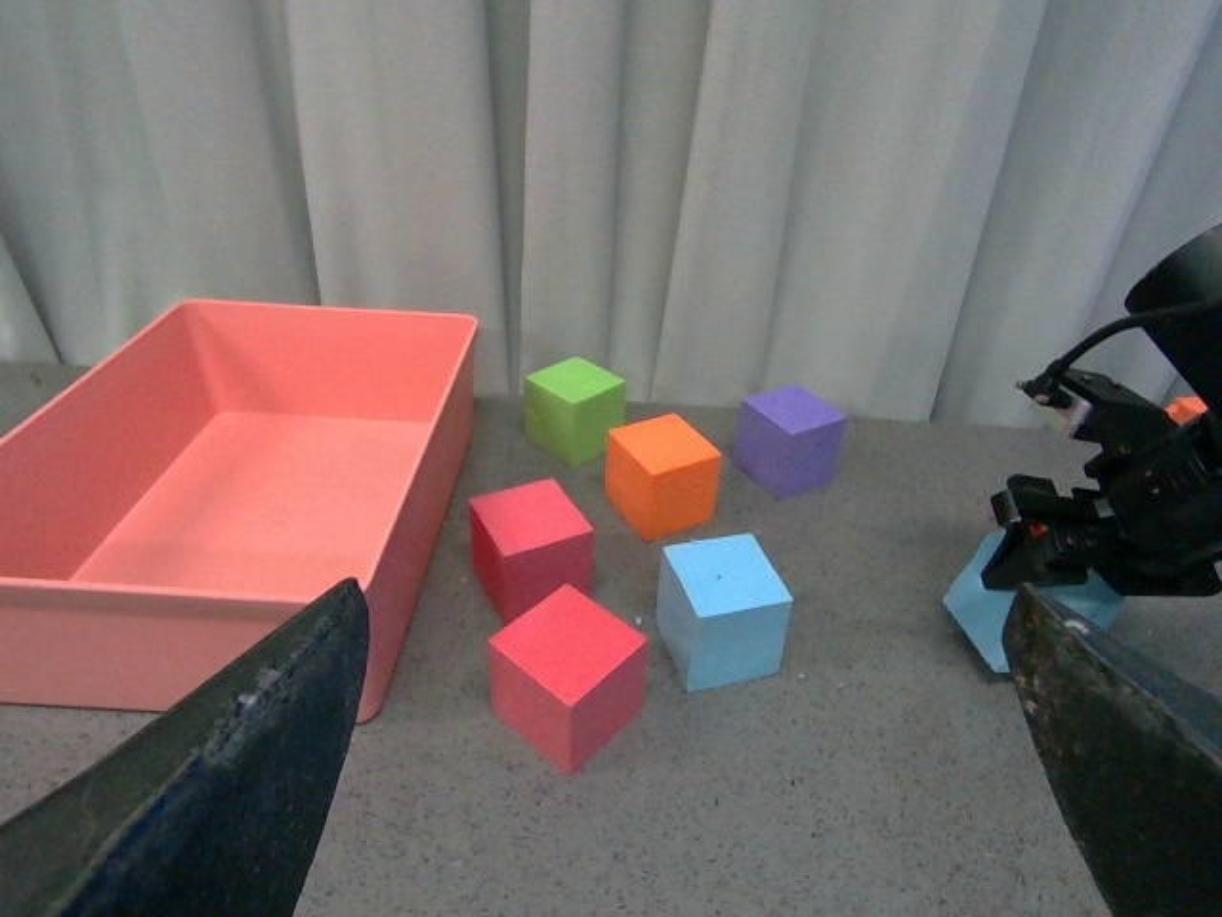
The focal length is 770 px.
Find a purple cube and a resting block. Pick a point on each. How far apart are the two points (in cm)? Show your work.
Purple cube: pixel (791, 434), depth ≈ 57.2 cm
Resting block: pixel (531, 539), depth ≈ 45.4 cm
Gap across the image ≈ 19.5 cm
Depth gap = 57.2 - 45.4 = 11.8 cm
Straight-line distance = √(gap across the image² + depth gap²) = √(19.5² + 11.8²) = 22.8 cm
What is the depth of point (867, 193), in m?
0.615
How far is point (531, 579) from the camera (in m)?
0.460
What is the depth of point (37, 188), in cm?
64.9
